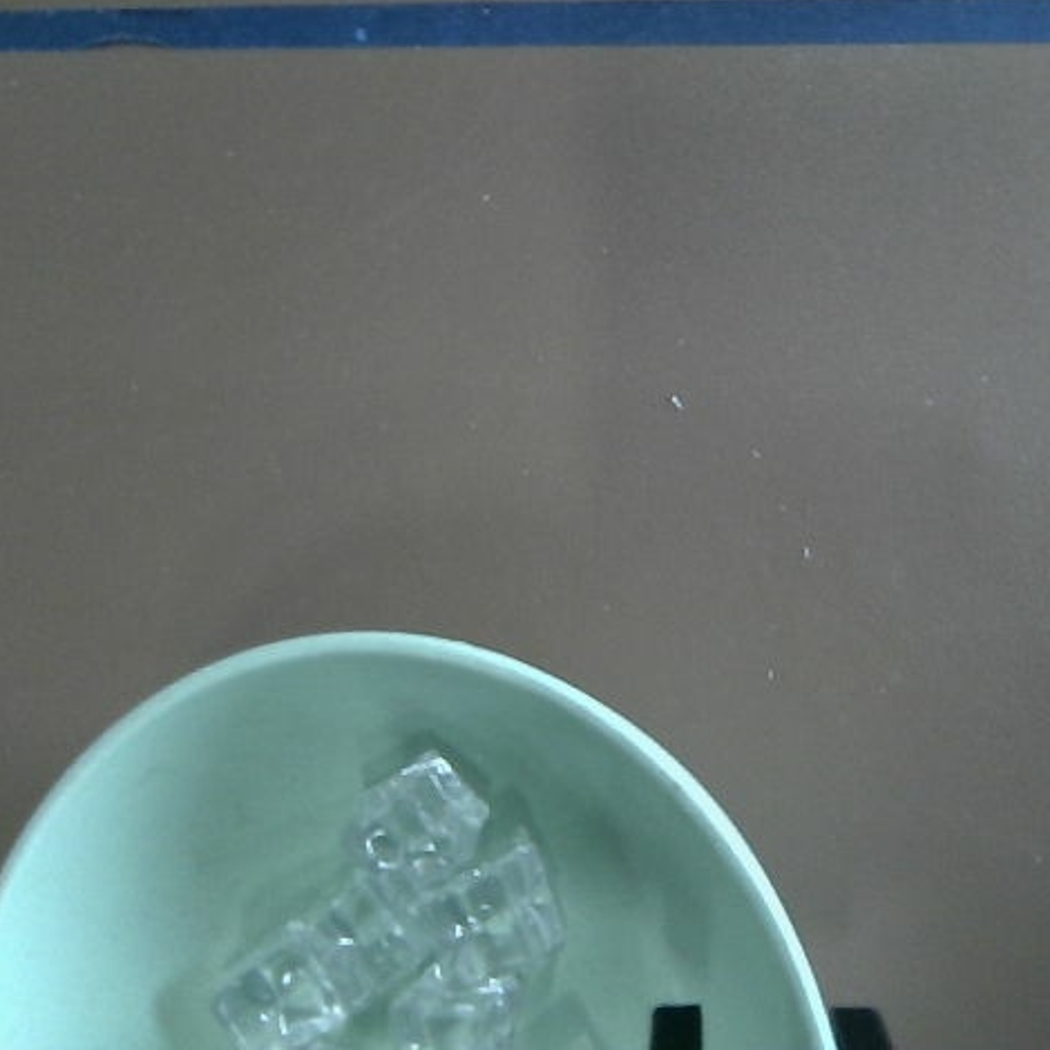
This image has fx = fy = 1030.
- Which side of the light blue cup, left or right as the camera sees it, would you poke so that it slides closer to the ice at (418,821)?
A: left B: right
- A
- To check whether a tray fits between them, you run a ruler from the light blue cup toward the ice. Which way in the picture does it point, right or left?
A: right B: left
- A
